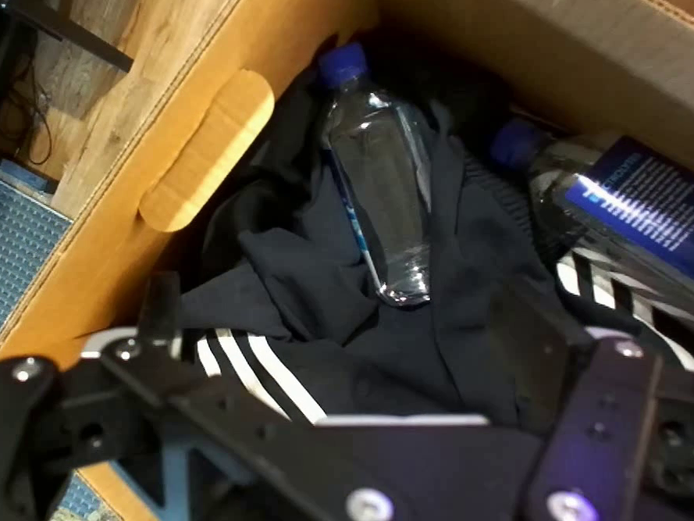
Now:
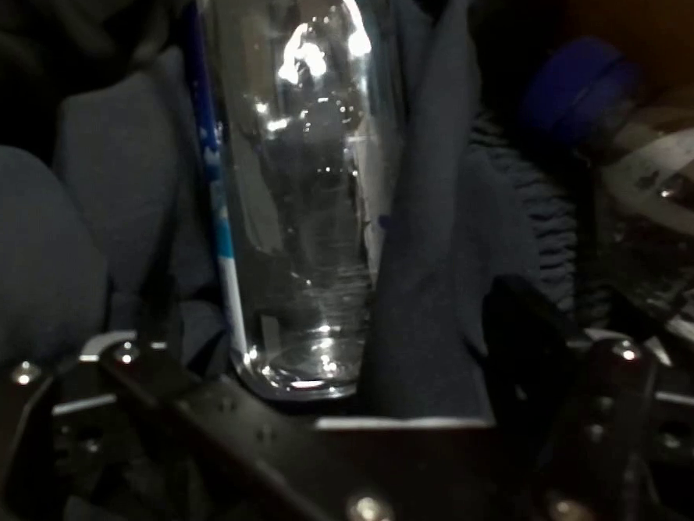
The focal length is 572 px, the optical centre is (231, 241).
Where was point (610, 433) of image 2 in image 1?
on the gripper
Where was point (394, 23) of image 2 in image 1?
[421, 136]
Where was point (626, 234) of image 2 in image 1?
[541, 211]
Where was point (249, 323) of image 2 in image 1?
[381, 276]
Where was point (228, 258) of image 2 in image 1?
[365, 250]
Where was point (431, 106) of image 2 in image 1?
[442, 175]
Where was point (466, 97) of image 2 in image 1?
[457, 167]
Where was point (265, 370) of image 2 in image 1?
[391, 293]
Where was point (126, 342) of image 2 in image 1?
on the gripper
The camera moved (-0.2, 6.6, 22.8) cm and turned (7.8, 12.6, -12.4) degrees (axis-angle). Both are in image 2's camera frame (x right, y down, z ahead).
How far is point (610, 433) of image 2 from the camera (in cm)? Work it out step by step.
In image 1: it moves with the camera, so can't triangulate
Depth by eye ≈ 8.6 cm
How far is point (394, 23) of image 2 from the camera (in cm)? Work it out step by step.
In image 1: (421, 136)
Lens distortion: small
With the camera's turn undone = (421, 136) rotated by (-7.8, -12.6, 12.4) degrees = (297, 245)
Parallax in y = 245 - 23 = 222 px
Pixels from centre = 245 - 241 = 4 px
Depth = (focal length * move down - pixels from centre * move ahead) / parallax = (572 * 6.6 - 4 * 22.8) / 222 = (3775.2 - 91.2) / 222 = 3684 / 222 = 16.6 cm
